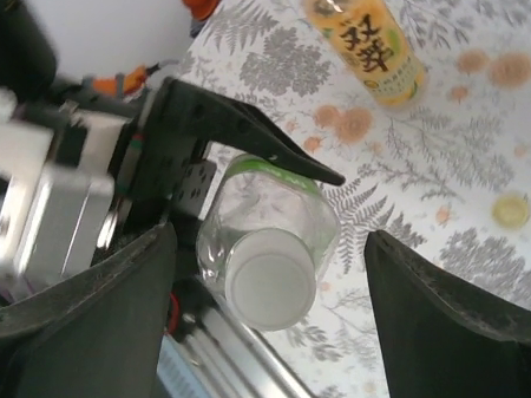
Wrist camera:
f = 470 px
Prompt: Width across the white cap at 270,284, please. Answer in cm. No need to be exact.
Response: 3 cm

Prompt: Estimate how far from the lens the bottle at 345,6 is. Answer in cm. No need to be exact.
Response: 38 cm

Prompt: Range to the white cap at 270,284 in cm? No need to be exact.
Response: 16 cm

